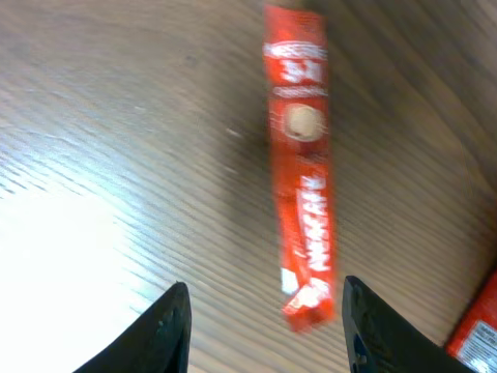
Which direction, right or left, would you tug the barcode to get it farther from the middle of the image? Answer in JSON. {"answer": "right"}
Would a block dropped immediately to the image-right of the red packet located at (295, 47) crowd the space between the red packet located at (295, 47) and the barcode? Answer in JSON. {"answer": "yes"}
Which is nearer to bumping into the top border of the picture: the barcode or the red packet located at (295, 47)? Answer in JSON. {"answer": "the red packet"}
